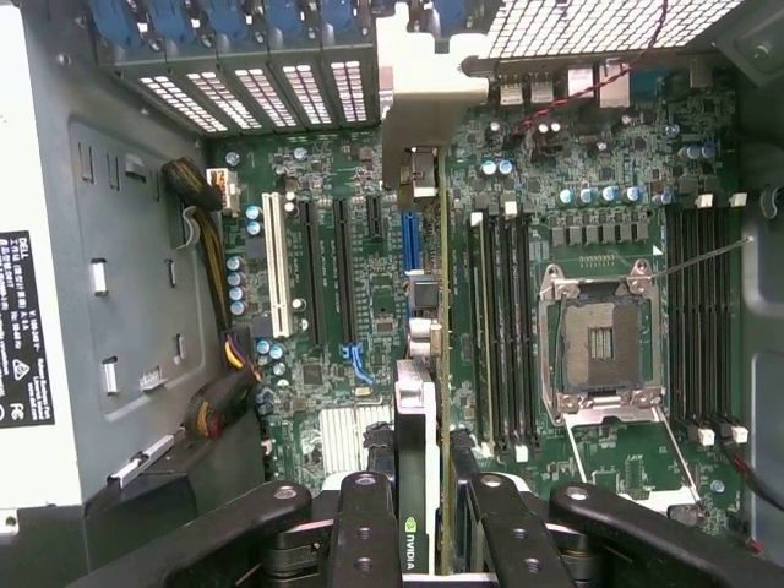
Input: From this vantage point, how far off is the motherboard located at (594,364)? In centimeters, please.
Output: 30.2 centimeters
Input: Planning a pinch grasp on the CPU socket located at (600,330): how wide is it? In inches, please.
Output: 3.0 inches
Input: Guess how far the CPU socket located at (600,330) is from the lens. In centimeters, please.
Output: 30.1 centimeters
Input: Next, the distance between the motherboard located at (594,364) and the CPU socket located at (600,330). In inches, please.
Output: 0.9 inches
